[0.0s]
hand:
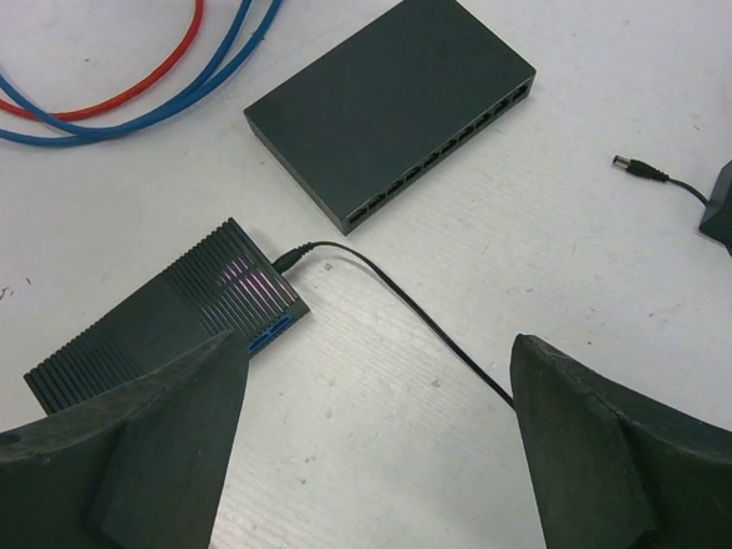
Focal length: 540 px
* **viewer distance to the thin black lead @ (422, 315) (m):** 0.31
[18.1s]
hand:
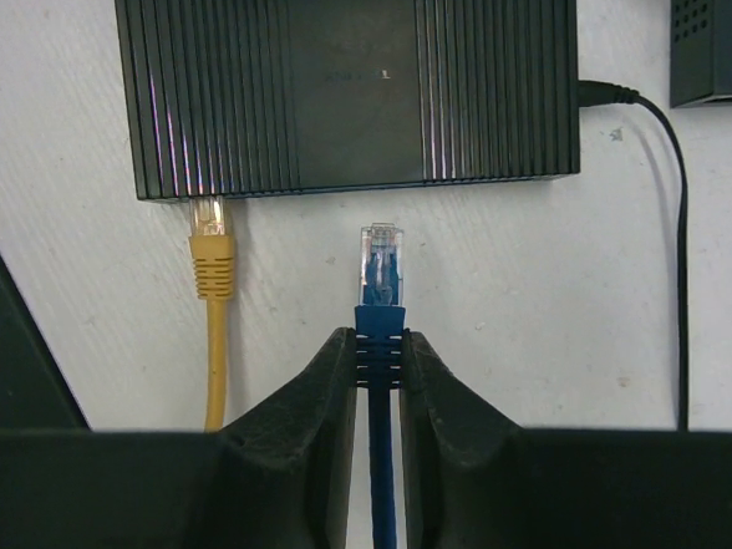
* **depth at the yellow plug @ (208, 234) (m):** 0.18
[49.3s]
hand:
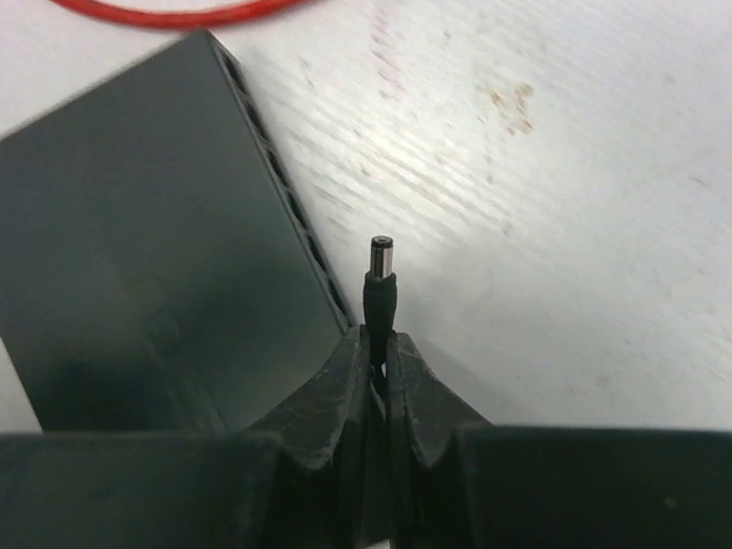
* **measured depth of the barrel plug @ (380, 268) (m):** 0.13
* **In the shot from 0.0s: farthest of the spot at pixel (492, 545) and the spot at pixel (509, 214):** spot at pixel (509, 214)
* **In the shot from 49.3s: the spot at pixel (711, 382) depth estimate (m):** 0.16
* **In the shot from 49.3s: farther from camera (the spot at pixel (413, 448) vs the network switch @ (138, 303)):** network switch @ (138, 303)
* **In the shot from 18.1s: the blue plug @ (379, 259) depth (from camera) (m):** 0.14
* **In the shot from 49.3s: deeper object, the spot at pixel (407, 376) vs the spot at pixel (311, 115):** spot at pixel (311, 115)
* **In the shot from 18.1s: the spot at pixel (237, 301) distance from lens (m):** 0.20
